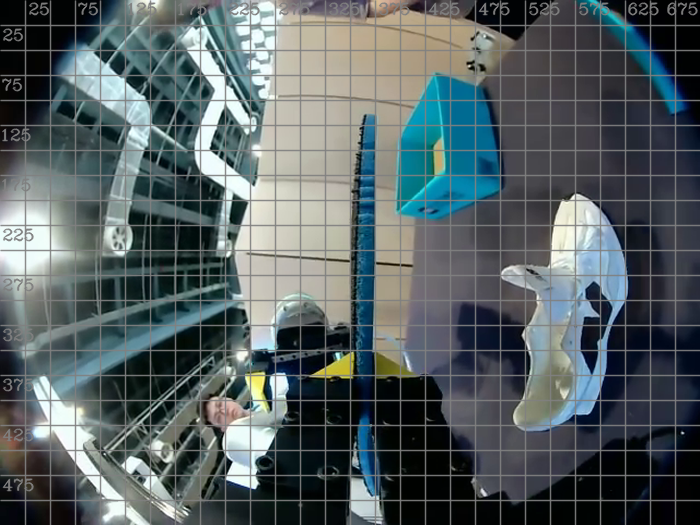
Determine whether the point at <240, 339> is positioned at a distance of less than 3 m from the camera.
No.
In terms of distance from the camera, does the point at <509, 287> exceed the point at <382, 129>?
No.
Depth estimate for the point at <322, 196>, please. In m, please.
1.82 m.
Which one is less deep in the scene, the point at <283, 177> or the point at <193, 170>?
The point at <283, 177>.
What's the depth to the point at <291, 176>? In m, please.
1.83 m.
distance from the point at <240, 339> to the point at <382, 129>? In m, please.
7.25 m.
